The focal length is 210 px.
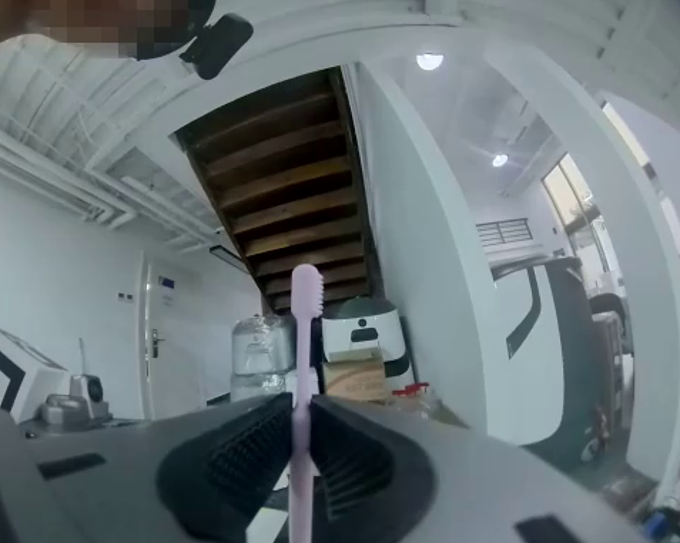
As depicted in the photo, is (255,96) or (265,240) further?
(265,240)

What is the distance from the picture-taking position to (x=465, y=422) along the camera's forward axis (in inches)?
24.58

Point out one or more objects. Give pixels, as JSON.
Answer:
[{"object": "pink toothbrush", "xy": [304, 428]}]

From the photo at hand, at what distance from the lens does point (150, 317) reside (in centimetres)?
184.3

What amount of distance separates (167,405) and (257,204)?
2446mm

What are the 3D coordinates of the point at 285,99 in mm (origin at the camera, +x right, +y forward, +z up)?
(-335, 1259, 1199)

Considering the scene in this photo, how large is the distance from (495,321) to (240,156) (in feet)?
6.010

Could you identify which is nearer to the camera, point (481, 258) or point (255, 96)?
point (481, 258)

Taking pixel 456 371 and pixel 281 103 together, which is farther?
pixel 281 103

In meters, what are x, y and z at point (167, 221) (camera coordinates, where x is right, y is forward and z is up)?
(-2.041, 2.098, 0.651)

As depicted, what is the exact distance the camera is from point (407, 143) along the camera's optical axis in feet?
2.775

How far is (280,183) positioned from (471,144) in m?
5.012

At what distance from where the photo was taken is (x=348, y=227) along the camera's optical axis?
1.926 metres

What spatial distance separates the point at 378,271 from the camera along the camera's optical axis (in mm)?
2374

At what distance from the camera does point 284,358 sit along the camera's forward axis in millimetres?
1374

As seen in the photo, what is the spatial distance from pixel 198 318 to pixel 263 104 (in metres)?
2.715

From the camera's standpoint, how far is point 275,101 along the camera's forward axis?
1.267 meters

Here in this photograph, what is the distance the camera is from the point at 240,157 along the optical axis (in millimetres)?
1463
